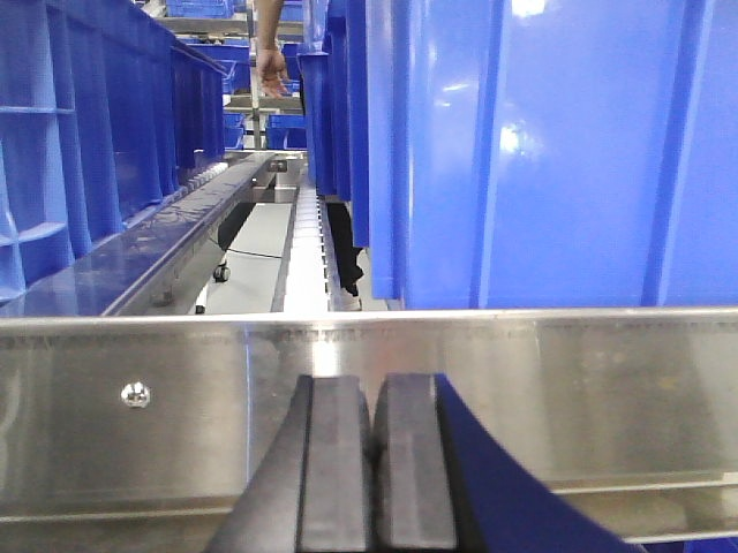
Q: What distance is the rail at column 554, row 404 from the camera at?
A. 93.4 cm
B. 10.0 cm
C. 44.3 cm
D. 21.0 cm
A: D
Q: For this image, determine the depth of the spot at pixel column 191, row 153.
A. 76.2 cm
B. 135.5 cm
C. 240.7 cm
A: A
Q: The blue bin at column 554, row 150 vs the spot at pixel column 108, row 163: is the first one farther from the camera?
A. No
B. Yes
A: A
